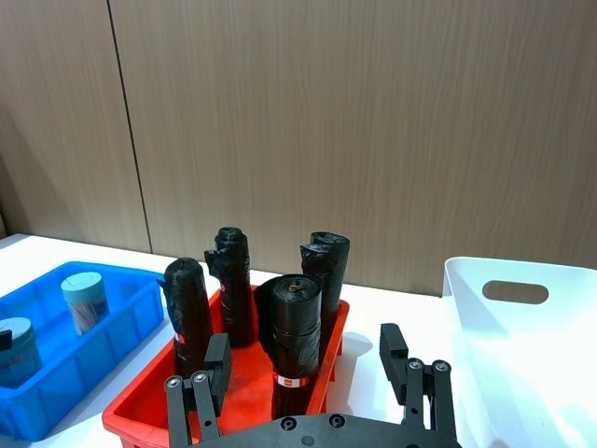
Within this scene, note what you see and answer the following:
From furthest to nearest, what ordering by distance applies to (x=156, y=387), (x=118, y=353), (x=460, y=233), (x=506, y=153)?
(x=460, y=233) > (x=506, y=153) > (x=118, y=353) > (x=156, y=387)

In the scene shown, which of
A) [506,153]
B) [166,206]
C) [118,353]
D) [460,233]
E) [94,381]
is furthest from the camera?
[166,206]

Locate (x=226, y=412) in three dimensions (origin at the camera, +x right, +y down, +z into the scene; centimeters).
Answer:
(-7.6, 20.2, 39.3)

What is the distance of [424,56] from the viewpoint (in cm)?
48.3

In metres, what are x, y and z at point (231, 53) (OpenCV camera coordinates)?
(-0.101, -0.264, 0.565)

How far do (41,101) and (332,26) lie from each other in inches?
22.60

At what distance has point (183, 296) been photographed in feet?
1.135

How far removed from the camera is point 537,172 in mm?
487

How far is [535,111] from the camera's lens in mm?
464

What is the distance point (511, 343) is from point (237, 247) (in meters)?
0.382

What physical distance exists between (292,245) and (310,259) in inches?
9.38

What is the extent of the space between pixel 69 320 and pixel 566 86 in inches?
29.32

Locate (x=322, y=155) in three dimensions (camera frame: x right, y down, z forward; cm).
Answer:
(3.9, -10.8, 57.5)

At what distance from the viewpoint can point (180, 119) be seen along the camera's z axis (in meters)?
0.629

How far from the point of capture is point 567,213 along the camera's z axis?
1.619 ft

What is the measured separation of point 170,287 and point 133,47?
0.467 meters

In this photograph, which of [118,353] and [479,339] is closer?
[118,353]

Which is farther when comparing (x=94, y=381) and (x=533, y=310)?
(x=533, y=310)

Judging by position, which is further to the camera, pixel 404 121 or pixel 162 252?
pixel 162 252

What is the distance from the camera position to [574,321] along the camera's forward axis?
1.503 ft

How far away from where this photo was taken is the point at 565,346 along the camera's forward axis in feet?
1.520

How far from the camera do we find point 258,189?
0.629 meters

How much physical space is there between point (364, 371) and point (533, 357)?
216 mm
